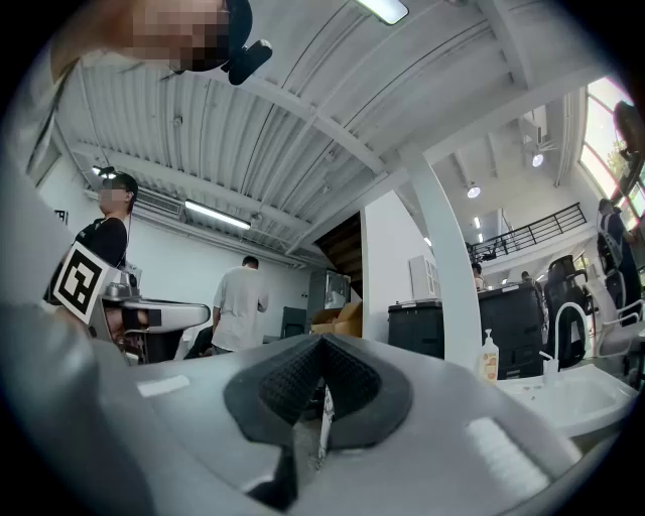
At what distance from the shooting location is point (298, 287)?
4.257 metres

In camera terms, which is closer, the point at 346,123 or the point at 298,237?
the point at 346,123

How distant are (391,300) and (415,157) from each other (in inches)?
64.83

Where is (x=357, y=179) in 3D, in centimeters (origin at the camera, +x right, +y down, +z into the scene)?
(47.9, -103.8, 188.8)

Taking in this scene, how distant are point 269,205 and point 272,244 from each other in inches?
59.60

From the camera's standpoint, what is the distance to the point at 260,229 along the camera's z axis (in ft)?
10.554

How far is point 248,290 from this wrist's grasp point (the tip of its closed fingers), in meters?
1.384

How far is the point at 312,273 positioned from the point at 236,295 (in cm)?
167.6

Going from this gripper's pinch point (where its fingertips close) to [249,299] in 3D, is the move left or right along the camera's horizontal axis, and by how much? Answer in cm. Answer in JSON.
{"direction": "left", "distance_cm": 65.2}

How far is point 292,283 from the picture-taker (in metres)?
4.186

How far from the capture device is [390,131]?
4.175 ft

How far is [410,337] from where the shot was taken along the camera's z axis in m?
1.129

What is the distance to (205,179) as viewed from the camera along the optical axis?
1949 millimetres

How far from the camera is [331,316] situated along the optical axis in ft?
6.262

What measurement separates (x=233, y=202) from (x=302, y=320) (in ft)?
10.241

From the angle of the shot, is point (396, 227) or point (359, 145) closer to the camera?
point (359, 145)

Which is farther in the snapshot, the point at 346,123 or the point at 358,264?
the point at 358,264

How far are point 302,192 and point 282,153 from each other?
0.690 meters

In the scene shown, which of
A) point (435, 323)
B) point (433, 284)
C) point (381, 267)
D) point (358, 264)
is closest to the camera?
point (435, 323)

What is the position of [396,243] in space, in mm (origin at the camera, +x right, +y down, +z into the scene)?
(1224, -224, 2332)

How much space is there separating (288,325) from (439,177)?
7.382 metres

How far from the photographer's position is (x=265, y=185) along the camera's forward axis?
2129 mm

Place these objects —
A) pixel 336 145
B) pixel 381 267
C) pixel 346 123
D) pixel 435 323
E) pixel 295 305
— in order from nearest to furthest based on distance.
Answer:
pixel 435 323 < pixel 346 123 < pixel 336 145 < pixel 381 267 < pixel 295 305

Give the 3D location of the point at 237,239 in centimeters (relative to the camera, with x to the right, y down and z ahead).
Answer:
(-212.6, -44.7, 354.3)

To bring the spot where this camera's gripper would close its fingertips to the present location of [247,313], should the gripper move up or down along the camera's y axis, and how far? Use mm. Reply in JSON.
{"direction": "down", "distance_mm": 464}

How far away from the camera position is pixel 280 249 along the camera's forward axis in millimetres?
4078

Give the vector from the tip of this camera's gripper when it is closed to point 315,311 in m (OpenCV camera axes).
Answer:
(-0.085, 0.841, 2.285)
